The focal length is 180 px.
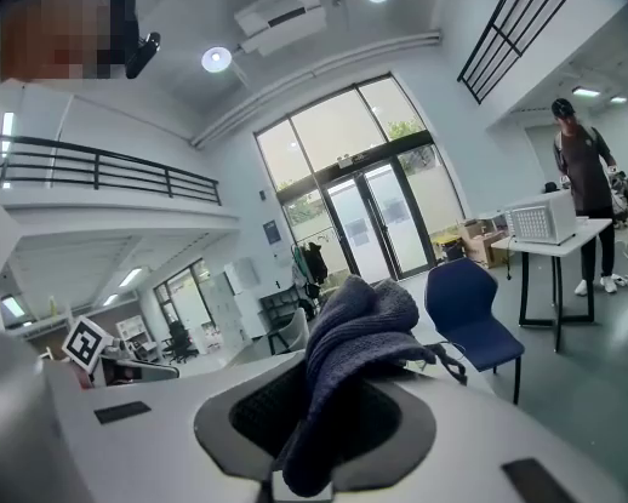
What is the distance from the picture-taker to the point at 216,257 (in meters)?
4.109

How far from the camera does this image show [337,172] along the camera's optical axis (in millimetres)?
3635

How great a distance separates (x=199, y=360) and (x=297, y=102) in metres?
6.452

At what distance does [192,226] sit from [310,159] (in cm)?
268.6

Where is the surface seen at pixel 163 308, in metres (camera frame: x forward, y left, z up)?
(4.430, 4.525, -1.631)

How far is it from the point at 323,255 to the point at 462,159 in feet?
11.246

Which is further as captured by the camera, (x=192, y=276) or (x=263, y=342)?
(x=192, y=276)

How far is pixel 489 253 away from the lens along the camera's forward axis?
2187 mm

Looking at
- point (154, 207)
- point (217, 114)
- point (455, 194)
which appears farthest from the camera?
point (217, 114)

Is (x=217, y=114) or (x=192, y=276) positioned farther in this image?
(x=192, y=276)

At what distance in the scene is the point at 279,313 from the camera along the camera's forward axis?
12.233 feet

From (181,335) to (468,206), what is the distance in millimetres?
7340

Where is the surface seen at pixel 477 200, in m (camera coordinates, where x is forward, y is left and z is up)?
(2.678, -3.051, 1.010)

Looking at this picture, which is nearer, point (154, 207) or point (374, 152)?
point (154, 207)

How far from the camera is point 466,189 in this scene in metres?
2.746

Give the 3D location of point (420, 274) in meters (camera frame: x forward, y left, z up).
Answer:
(3.379, -2.170, -0.455)

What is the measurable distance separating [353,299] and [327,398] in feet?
0.173

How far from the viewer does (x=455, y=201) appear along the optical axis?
312.8 centimetres

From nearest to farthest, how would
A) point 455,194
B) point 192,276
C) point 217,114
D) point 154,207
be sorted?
point 154,207 < point 455,194 < point 217,114 < point 192,276

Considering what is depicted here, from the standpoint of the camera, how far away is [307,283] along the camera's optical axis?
3517mm

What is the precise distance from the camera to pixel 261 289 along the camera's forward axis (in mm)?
3849

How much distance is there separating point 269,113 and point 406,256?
4.429 meters

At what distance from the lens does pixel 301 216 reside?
12.728 ft
